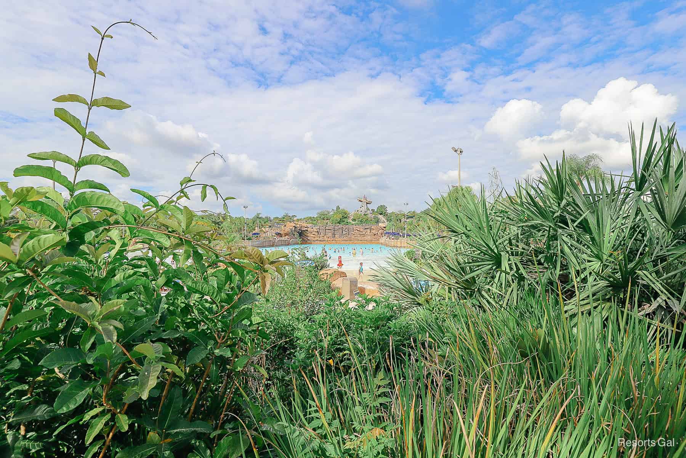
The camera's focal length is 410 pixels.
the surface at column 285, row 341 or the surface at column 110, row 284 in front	the surface at column 110, row 284
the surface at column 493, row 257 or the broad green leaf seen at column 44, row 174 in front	the broad green leaf seen at column 44, row 174
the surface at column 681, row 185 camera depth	96cm
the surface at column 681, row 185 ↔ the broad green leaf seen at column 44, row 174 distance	138cm
